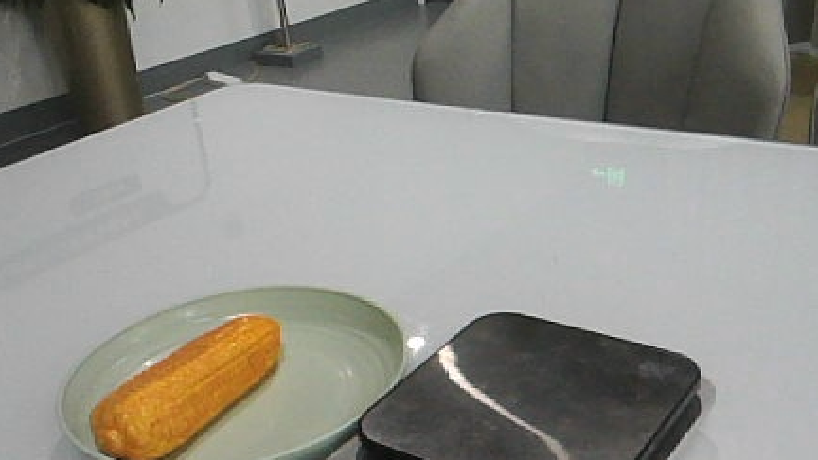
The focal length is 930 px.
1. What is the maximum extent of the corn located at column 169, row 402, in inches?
5 inches
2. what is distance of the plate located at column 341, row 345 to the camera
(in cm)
59 centimetres
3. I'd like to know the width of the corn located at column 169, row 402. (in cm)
4 centimetres
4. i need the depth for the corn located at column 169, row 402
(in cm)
49 centimetres
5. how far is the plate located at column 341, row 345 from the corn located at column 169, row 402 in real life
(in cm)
13 centimetres
